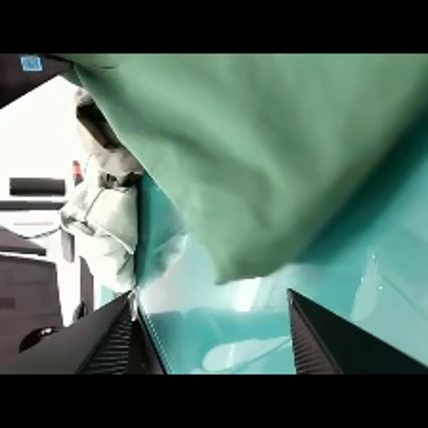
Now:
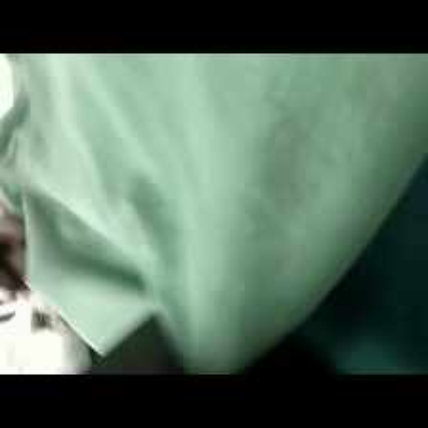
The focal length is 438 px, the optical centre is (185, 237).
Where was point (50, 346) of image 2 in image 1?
[110, 202]
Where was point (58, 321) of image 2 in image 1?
[118, 186]
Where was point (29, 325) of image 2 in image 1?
[96, 184]
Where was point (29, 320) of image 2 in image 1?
[97, 180]
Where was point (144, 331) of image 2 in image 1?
on the gripper
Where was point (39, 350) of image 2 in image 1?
[101, 203]
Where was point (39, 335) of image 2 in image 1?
[103, 192]
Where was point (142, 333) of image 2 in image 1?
on the gripper
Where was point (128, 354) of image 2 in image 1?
on the gripper
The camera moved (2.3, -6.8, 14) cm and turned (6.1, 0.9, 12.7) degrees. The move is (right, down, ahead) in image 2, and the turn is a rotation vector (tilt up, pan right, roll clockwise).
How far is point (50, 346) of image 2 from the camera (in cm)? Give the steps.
Same point in image 1: (110, 202)
Lens distortion: small
Without the rotation = (110, 202) rotated by (-6.1, -0.9, -12.7) degrees = (102, 266)
Disparity in y = 266 - 346 = -80 px
Pixels from centre = 266 - 237 = 29 px
Depth = (focal length × move down - pixels from centre × move ahead) / disparity = (438 × (-6.8) - 29 × 14) / (-80) = (-2978.4 - 406) / (-80) = -3384.4 / (-80) = 42.3 cm
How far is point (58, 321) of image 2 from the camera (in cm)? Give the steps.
Same point in image 1: (118, 186)
Lens distortion: small
Without the rotation = (118, 186) rotated by (-6.1, -0.9, -12.7) degrees = (107, 249)
Disparity in y = 249 - 321 = -72 px
Pixels from centre = 249 - 237 = 12 px
Depth = (focal length × move down - pixels from centre × move ahead) / disparity = (438 × (-6.8) - 12 × 14) / (-72) = (-2978.4 - 168) / (-72) = -3146.4 / (-72) = 43.7 cm
